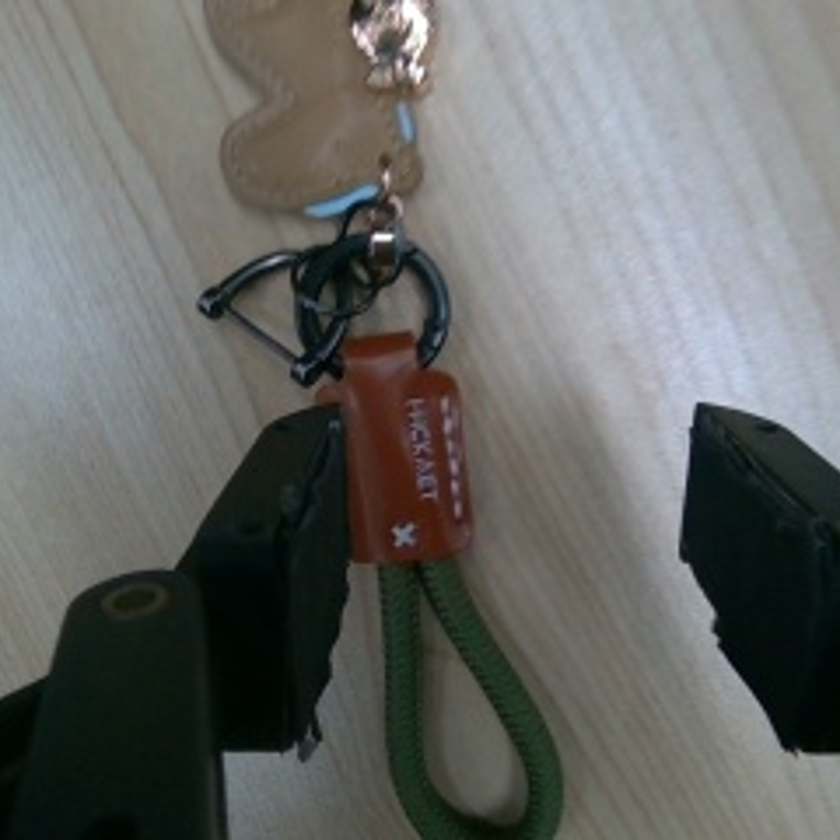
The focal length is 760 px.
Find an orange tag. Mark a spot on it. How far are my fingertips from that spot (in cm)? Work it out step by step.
Where the fingertips would meet: pixel (513, 463), depth: about 11.2 cm
Orange tag: pixel (400, 397), depth: about 13.2 cm
Forward = object depth - fingertip depth = 13.2 - 11.2 = 2.0 cm
Right of the fingertips: about -1.8 cm
Down from the fingertips: about -1.0 cm
Distance = sqrt(forward^2 + right^2 + down^2) = sqrt(2.0^2 + (-1.8)^2 + (-1.0)^2) = 2.9 cm
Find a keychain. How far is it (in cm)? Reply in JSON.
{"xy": [411, 512], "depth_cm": 13.2}
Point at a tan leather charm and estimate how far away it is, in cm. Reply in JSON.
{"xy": [309, 148], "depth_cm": 13.6}
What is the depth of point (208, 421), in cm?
14.4
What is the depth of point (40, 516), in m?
0.147
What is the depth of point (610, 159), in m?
0.137
